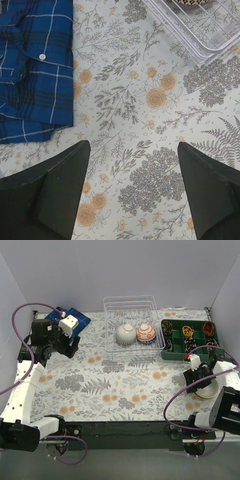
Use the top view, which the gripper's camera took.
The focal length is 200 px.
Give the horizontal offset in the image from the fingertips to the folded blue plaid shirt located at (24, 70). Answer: left by 224 millimetres
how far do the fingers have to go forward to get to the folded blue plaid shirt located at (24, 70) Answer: about 247 millimetres
